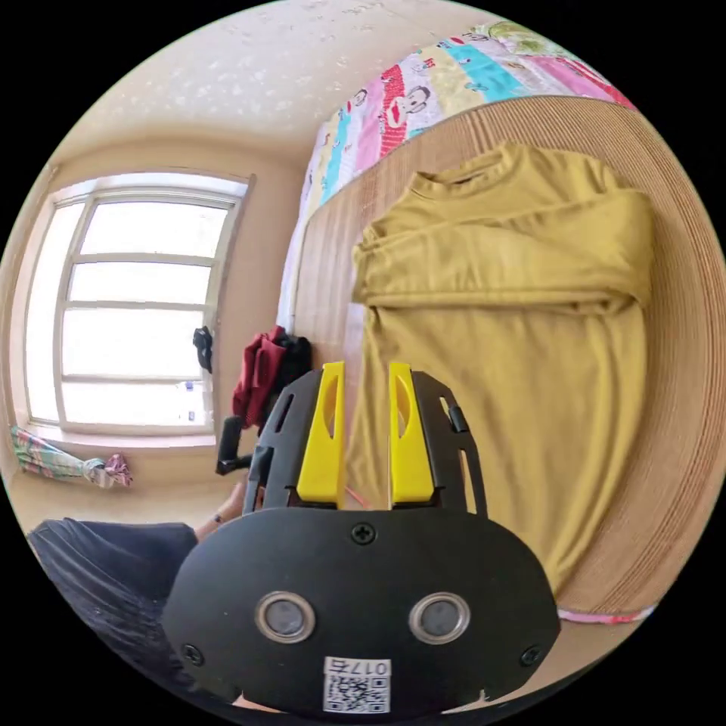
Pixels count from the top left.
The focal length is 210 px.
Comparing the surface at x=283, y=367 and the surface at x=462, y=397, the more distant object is the surface at x=283, y=367.
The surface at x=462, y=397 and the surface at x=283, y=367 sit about 543 mm from each other.
